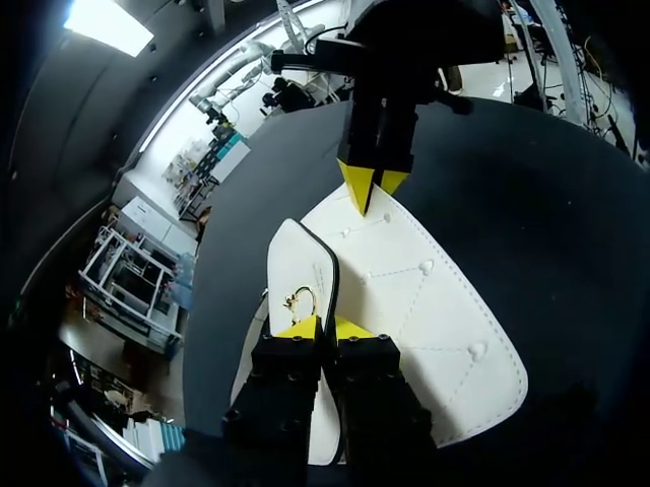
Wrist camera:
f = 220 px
### Need depth of point 466,171 from the camera. In millimetres, please.
about 172 millimetres

### Nearer to camera: point 156,140, or point 198,90?
point 198,90

### depth from camera for point 198,172
In millimetres, please.
about 4755 millimetres

### depth of point 397,181
In millimetres, please.
about 153 millimetres

### what is distance between point 256,268 and point 198,172
In millimetres, please.
about 5774 millimetres

### Is point 256,268 in excess of 790 millimetres from the lens? Return a boolean.
false

